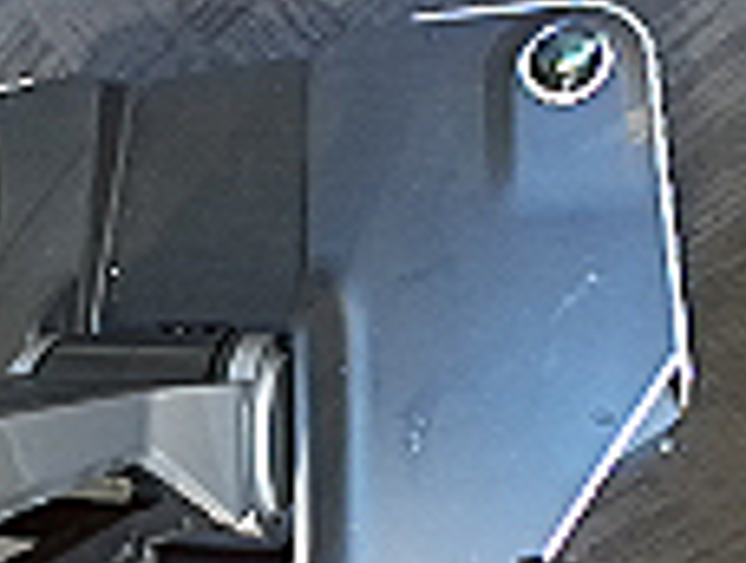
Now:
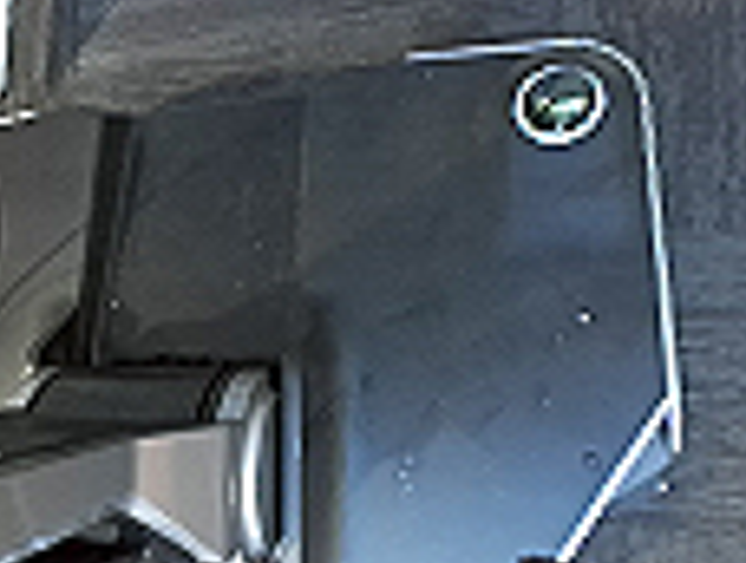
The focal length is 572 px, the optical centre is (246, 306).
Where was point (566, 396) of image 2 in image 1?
[573, 354]
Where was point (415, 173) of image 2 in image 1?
[421, 135]
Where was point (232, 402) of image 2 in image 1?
[239, 366]
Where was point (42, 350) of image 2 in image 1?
[42, 318]
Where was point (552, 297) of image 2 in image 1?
[560, 257]
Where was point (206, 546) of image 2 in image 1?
[219, 504]
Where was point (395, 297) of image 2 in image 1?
[402, 259]
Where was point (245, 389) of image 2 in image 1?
[251, 354]
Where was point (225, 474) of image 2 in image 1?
[238, 431]
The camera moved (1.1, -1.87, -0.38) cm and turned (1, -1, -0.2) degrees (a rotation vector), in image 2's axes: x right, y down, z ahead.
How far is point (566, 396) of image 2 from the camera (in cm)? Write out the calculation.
In image 1: (573, 354)
Lens distortion: small
Without the rotation = (573, 354) rotated by (-1, 1, 0.2) degrees = (587, 366)
Disparity in y = 366 − 396 = -30 px
Pixels from centre = 366 − 306 = 60 px
Depth = (focal length × move down − pixels from centre × move ahead) / disparity = (572 × (-1.87) − 60 × (-0.38)) / (-30) = (-1069.64 − (-22.8)) / (-30) = -1046.84 / (-30) = 34.9 cm
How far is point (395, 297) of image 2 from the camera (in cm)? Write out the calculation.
In image 1: (402, 259)
Lens distortion: small
Without the rotation = (402, 259) rotated by (-1, 1, 0.2) degrees = (413, 269)
Disparity in y = 269 − 297 = -28 px
Pixels from centre = 269 − 306 = -37 px
Depth = (focal length × move down − pixels from centre × move ahead) / disparity = (572 × (-1.87) − (-37) × (-0.38)) / (-28) = (-1069.64 − 14.06) / (-28) = -1083.7 / (-28) = 38.7 cm
